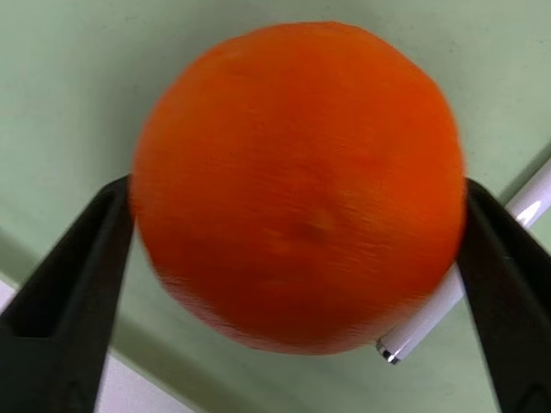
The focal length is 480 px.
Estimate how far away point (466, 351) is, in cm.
15.9
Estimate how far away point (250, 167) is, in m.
0.08
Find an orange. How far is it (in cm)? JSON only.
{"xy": [298, 177], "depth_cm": 7.8}
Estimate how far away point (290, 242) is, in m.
0.08
